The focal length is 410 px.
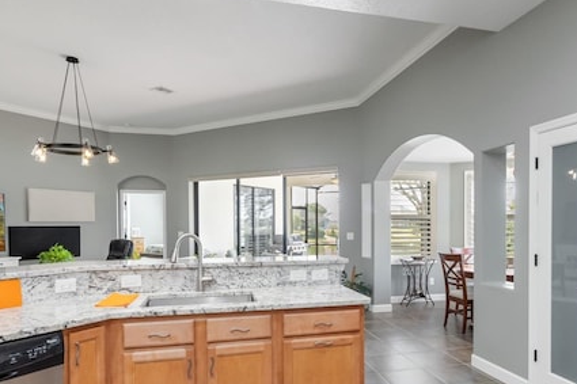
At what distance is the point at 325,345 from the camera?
2397 mm

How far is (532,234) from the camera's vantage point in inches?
120

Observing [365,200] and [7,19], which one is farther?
[365,200]

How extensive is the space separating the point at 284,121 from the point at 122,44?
2997 millimetres

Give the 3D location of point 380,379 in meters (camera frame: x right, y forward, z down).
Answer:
(0.82, 3.44, 1.67)

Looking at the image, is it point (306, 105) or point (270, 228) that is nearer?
point (306, 105)

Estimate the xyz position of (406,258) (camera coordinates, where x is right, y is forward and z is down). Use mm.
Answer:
(2077, 6923, 1175)

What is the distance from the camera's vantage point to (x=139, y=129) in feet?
26.4

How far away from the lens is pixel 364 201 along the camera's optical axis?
6.11 m

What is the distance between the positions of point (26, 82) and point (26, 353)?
5000 millimetres

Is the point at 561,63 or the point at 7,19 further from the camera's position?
the point at 7,19

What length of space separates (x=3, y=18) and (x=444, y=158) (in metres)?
6.28

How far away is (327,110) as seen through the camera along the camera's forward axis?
669 centimetres

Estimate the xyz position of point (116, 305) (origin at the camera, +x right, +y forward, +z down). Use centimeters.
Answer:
(-98, 235, 66)

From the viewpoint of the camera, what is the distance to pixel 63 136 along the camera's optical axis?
24.3 feet

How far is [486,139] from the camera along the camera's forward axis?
3623 mm

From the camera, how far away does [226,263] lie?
2.89 m

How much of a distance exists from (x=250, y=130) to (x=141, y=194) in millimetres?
2845

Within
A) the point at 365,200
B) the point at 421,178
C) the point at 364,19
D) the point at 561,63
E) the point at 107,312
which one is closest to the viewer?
the point at 107,312

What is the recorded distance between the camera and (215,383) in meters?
2.27

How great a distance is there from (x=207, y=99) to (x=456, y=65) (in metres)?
3.77

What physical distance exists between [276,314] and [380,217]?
3.88 metres

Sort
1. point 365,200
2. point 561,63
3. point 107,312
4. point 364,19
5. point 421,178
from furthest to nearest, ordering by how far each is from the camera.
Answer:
1. point 421,178
2. point 365,200
3. point 364,19
4. point 561,63
5. point 107,312
